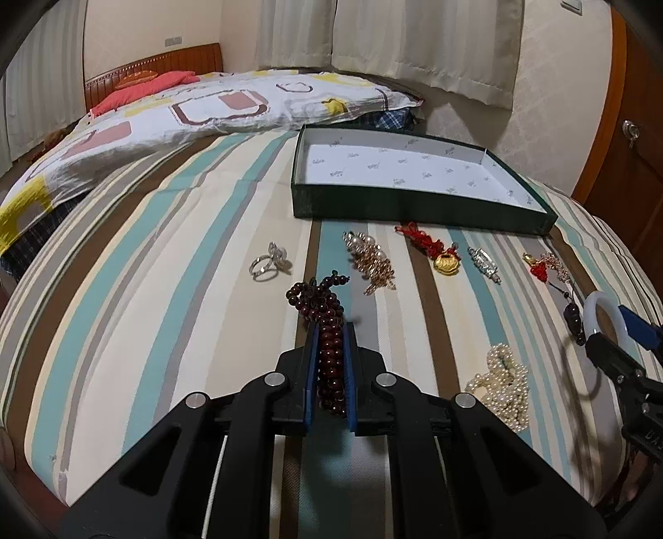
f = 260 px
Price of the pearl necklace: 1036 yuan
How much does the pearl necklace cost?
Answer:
1036 yuan
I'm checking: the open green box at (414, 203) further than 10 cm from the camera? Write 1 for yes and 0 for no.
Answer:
1
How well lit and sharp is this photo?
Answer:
It is evenly lit and fairly clear, though the wide-angle lens bends the edges.
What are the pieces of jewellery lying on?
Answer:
A striped cloth
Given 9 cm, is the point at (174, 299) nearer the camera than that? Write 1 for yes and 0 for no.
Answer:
0
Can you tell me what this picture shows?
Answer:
A gripper holds a string of dark red beads above a striped cloth scattered with jewellery and a shallow open box, with a bed in the background.
